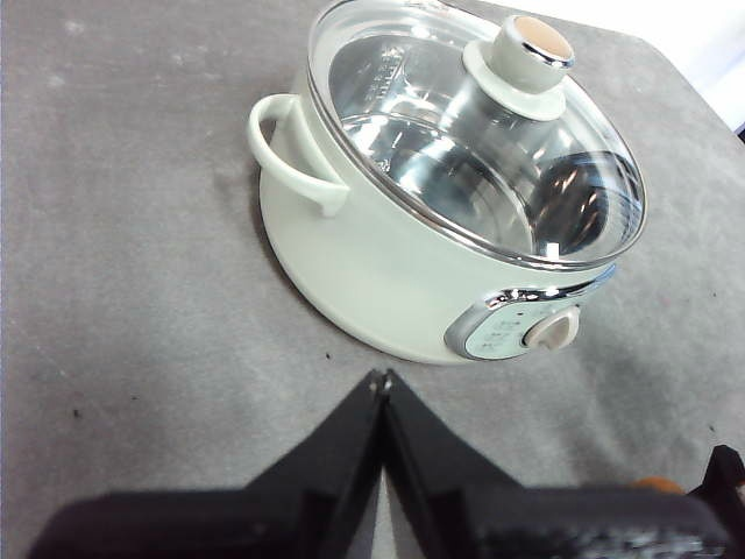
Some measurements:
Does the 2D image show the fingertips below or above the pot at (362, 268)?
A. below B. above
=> A.
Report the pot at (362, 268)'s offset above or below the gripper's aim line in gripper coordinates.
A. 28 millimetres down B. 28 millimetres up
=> A.
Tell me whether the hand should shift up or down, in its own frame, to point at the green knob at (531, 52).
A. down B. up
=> B.
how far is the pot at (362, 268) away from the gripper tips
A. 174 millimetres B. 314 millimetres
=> A.
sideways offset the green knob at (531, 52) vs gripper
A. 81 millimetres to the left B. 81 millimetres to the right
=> B.
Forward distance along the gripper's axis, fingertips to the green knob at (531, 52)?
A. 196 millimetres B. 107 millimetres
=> A.
